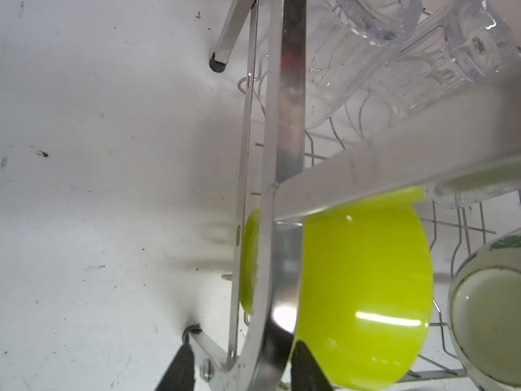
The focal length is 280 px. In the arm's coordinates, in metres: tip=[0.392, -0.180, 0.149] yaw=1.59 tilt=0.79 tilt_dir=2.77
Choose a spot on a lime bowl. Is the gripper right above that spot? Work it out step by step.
Lime bowl: at (363, 296)
Spot straight below the gripper: (239, 356)
Gap right in the picture: about 0.052 m
Gap up in the picture: about 0.016 m
Picture right, in the arm's axes = (cos(yaw), sin(yaw)) = (cos(1.59), sin(1.59)) = (-0.019, 1.000)
Picture up, in the arm's axes = (-sin(yaw), cos(yaw)) = (-1.000, -0.019)
Move = gap right * picture right + gap up * picture up = 0.052 * (-0.019, 1.000) + 0.016 * (-1.000, -0.019) = (-0.017, 0.052) m
Goal = tip + move = (0.392, -0.180) + (-0.017, 0.052) = (0.375, -0.128) m
Length of the move = sqrt((-0.017)^2 + 0.052^2) = 0.055 m
Lined up (within 0.02 m)? 0.055 >= 0.02, so no
